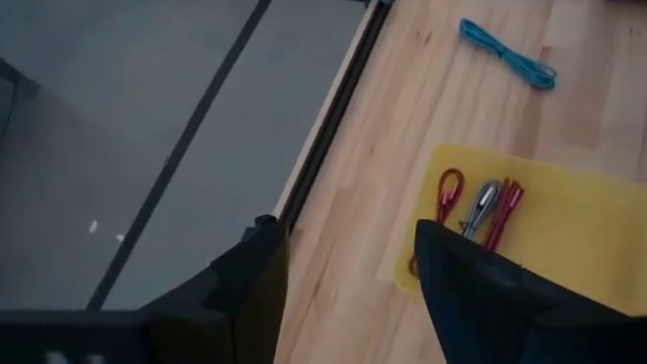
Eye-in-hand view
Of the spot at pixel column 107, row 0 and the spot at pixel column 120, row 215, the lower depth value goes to the spot at pixel column 120, row 215.
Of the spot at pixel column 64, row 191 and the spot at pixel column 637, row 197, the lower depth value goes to the spot at pixel column 637, row 197.
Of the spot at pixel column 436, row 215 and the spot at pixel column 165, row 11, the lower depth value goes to the spot at pixel column 436, row 215.
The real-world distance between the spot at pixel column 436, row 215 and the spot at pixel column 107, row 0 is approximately 2.9 m.
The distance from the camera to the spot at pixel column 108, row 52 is 2.3 m.
